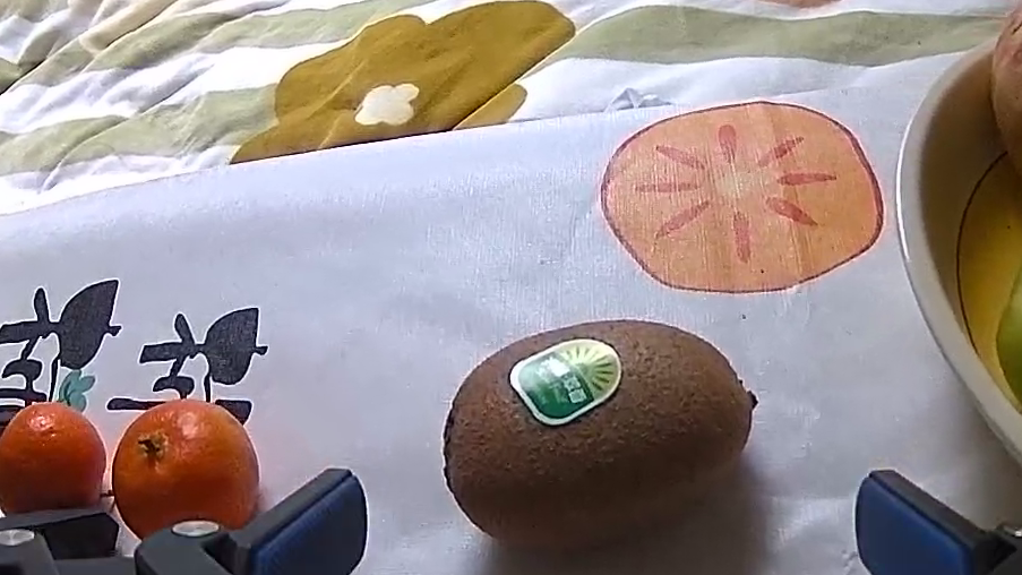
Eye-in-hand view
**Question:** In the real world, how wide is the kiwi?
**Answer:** 1.7 in

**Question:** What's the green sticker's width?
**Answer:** 0.8 in

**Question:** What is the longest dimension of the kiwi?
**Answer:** 2.6 in

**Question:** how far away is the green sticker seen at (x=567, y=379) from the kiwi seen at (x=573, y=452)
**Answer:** 0.6 in

